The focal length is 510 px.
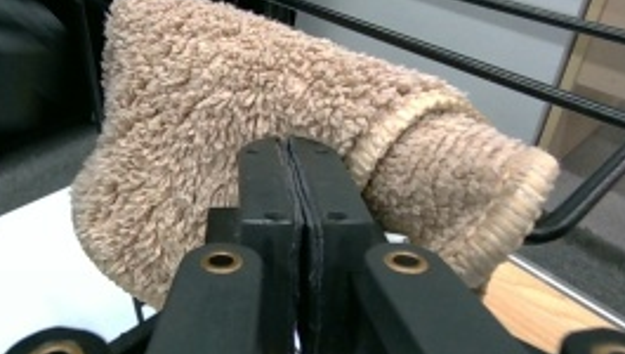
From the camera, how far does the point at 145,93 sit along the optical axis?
0.463 ft

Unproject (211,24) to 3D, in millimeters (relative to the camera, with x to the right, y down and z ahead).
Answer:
(-30, -44, 145)

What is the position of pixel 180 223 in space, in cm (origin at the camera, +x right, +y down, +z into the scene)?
(-3.4, 1.2, 12.9)

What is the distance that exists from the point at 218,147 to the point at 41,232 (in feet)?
1.25

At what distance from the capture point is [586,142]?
1.67m

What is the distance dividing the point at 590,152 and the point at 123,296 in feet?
5.17

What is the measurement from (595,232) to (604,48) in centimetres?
45.0

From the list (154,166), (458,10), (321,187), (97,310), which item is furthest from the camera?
(458,10)

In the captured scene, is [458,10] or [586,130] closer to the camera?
[458,10]

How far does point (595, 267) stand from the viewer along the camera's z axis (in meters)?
1.29

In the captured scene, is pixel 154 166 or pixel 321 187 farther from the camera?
pixel 154 166

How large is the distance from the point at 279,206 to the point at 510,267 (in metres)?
0.43

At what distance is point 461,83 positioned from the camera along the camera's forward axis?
1.50 meters

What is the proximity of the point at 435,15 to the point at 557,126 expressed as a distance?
1.403 ft

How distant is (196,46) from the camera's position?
0.14 metres

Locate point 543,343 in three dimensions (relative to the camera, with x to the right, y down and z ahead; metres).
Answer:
(0.168, 0.122, 0.413)

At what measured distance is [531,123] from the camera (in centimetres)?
141.2

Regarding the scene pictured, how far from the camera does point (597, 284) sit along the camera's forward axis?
4.105ft

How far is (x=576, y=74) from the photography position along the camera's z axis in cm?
130.7

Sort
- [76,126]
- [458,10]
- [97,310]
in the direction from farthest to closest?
[76,126] > [458,10] > [97,310]

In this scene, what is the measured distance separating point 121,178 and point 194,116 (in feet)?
0.09

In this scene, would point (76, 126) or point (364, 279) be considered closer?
point (364, 279)

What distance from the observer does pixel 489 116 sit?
4.869 ft
